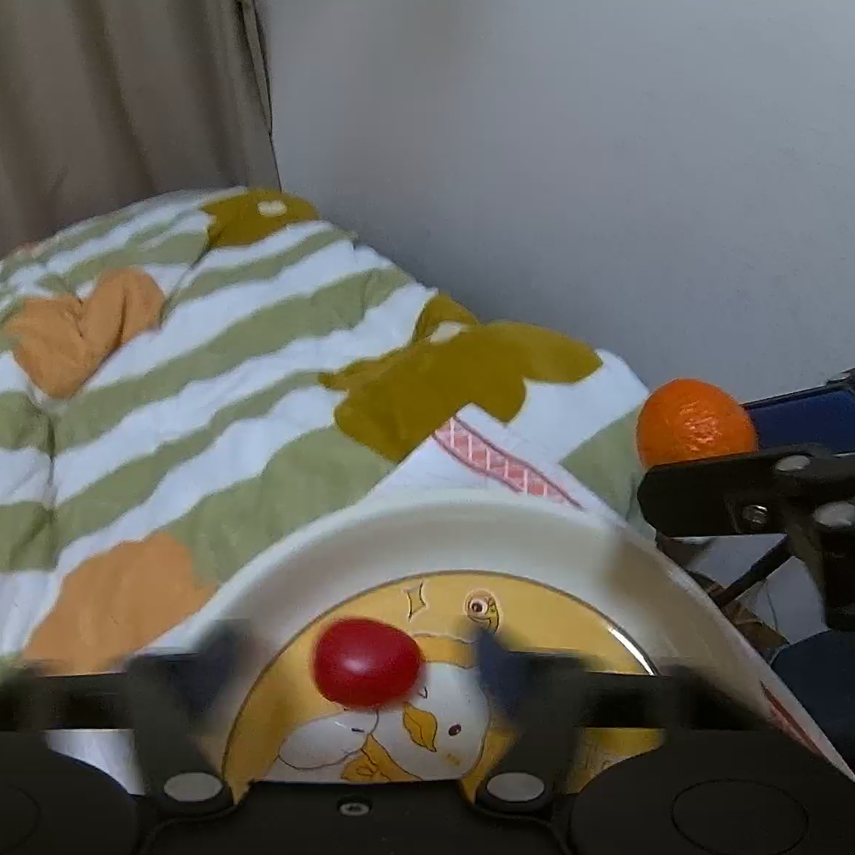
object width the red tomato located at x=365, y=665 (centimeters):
3.4
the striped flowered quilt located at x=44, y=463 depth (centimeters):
49.6
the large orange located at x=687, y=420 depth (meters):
0.118
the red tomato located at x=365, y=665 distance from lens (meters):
0.162
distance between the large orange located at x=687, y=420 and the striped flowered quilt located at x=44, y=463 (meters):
0.552
